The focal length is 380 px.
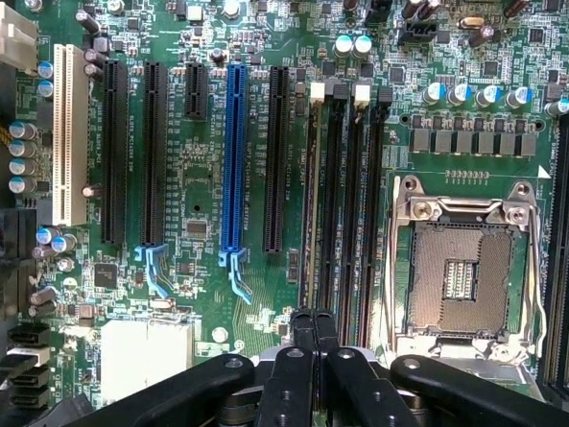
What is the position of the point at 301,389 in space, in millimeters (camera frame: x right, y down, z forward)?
(4, 42, 89)

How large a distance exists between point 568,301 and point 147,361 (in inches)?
8.52

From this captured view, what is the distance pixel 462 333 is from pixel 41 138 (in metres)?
0.235

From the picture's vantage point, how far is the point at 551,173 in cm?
18.7

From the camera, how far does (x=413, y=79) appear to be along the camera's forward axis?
186 mm

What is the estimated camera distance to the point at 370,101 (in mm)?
186

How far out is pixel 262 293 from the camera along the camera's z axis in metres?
0.193

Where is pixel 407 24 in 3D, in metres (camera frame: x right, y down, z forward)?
(0.057, -0.088, 0.176)

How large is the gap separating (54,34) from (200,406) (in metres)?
0.193

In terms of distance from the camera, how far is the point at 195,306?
195mm

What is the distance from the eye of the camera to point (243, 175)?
187 millimetres

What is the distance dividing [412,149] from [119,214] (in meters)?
0.149

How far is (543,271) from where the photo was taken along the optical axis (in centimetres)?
19.0

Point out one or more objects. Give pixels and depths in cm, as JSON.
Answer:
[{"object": "socket", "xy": [461, 271], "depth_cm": 18.9}]

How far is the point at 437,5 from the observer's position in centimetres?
17.2
